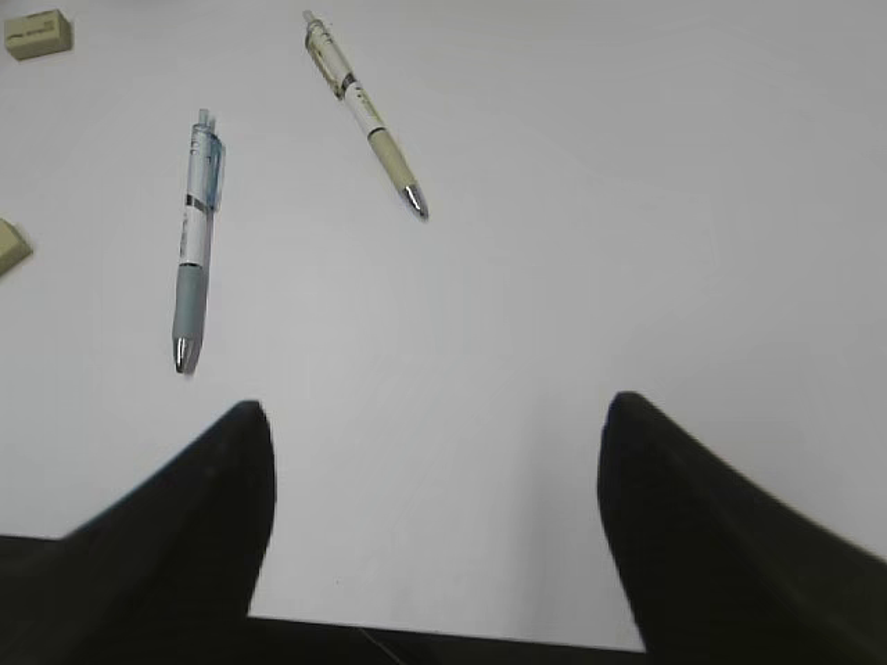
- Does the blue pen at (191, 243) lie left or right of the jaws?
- Left.
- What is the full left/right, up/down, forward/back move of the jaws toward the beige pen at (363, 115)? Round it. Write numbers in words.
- Four centimetres left; two centimetres up; twenty-eight centimetres forward.
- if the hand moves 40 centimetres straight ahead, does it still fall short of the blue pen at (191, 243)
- No.
